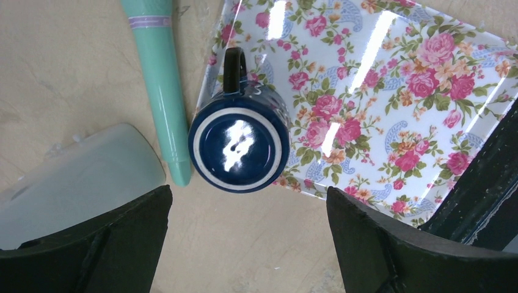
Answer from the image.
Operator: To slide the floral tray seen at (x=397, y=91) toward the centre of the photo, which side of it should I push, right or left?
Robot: right
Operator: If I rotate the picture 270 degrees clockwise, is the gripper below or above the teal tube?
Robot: above
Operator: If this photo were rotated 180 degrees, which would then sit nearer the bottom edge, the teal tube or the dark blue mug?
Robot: the teal tube
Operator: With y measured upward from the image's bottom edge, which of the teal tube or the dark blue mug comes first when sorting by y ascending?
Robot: the dark blue mug
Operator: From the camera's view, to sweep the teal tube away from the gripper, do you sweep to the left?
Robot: yes
